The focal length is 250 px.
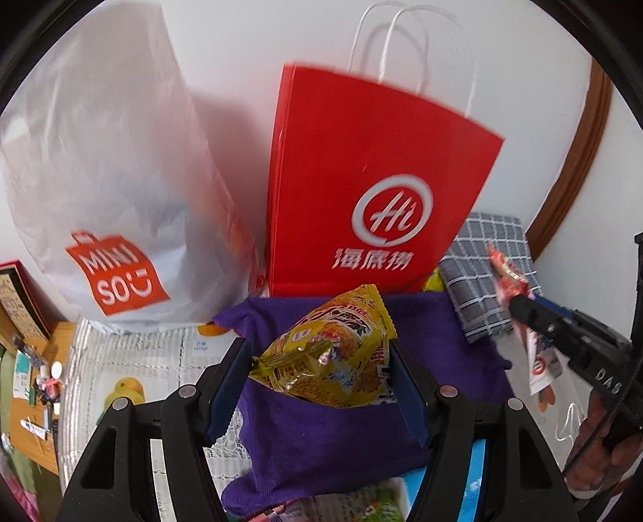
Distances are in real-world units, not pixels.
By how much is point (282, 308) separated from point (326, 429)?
0.142 m

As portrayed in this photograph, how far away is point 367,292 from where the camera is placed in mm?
132

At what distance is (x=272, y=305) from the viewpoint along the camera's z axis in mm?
275

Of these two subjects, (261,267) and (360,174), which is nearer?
(360,174)

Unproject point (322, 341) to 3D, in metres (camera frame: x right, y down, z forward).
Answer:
(0.002, 0.025, 0.096)

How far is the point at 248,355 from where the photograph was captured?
11.0 cm

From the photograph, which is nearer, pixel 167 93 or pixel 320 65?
pixel 167 93

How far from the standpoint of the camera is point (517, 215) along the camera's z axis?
44.7 centimetres

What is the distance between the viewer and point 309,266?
267 mm

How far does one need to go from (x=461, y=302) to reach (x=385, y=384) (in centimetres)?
26.9

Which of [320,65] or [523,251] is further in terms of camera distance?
[523,251]

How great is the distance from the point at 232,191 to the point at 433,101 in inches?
10.04

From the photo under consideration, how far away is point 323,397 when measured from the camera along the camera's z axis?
0.327ft

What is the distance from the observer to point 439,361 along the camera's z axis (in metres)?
0.292

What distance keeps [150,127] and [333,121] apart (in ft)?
0.406

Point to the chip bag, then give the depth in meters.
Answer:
(333,357), 0.093 meters

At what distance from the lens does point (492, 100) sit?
23.4 centimetres

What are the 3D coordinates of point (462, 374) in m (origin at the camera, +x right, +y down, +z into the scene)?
(0.198, 0.132, 0.281)
